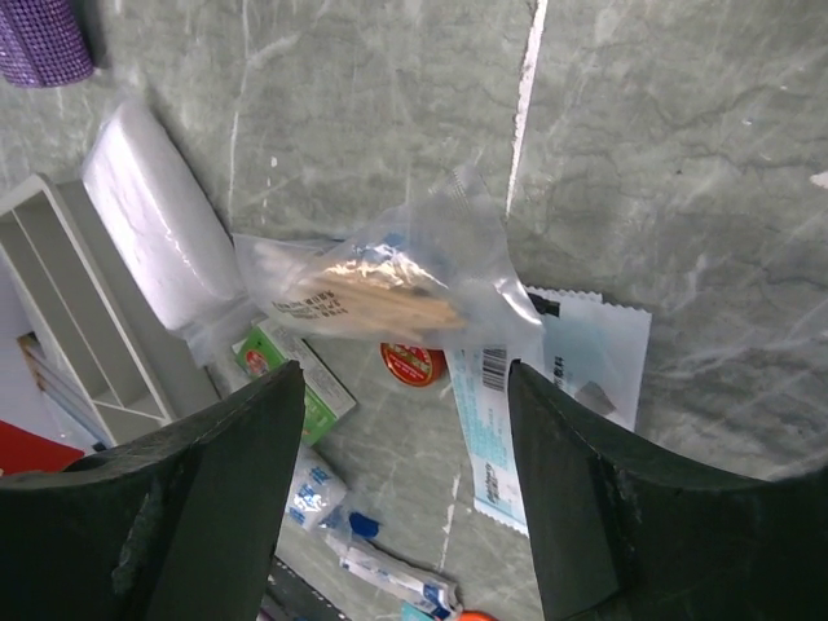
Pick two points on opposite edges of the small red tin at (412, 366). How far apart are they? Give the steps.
Actual size ≈ 2.5 cm
Opposite edges: (384, 362), (445, 371)
Size in the image = √((445 − 384)² + (371 − 362)²) = 62 px
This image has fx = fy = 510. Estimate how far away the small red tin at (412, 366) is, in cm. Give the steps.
Depth = focal length × actual size / size in the image = 510 × 2.5 / 62 = 20.6 cm
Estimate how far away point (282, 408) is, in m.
0.122
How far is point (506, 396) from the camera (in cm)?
17.3
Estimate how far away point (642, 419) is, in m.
0.153
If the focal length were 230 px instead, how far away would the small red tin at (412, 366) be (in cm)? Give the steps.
Depth = focal length × actual size / size in the image = 230 × 2.5 / 62 = 9.3 cm
